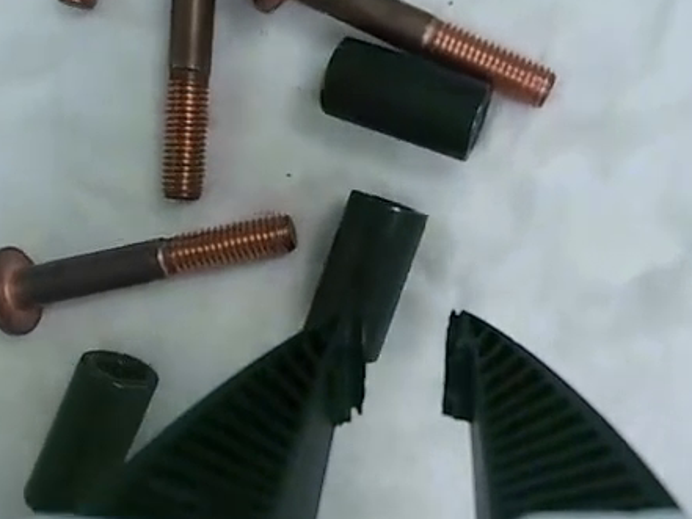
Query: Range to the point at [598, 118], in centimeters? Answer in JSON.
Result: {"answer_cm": 14}
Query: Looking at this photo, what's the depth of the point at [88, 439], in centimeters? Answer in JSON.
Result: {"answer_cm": 16}
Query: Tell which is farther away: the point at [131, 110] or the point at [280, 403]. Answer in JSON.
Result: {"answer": "point at [131, 110]"}
